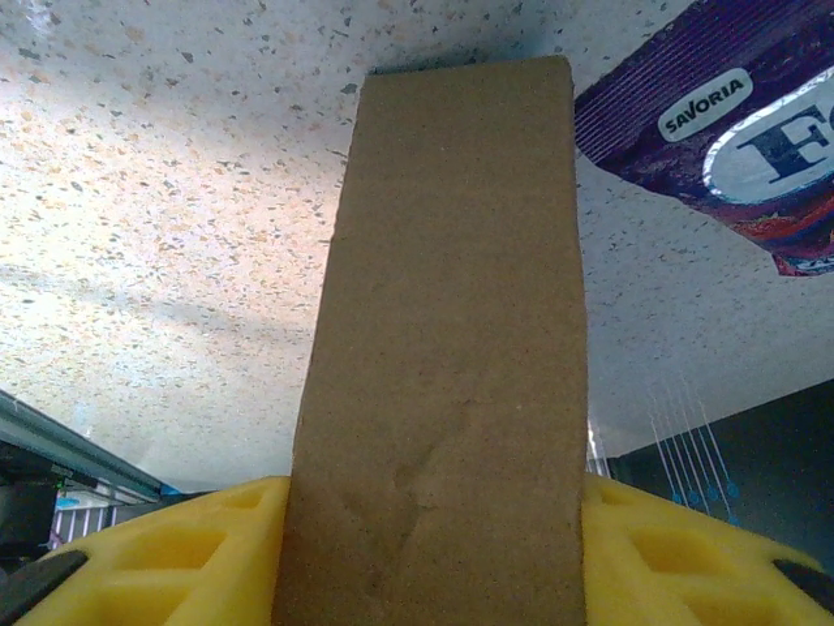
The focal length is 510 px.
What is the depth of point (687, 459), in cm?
71.3
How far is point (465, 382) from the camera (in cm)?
8.3
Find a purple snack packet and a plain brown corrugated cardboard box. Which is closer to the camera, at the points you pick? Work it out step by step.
Purple snack packet: pixel (713, 118), depth ≈ 13.4 cm
Plain brown corrugated cardboard box: pixel (433, 514), depth ≈ 7.7 cm
Comparison: 7.7 < 13.4
Closer: plain brown corrugated cardboard box
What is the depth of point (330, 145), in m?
0.153
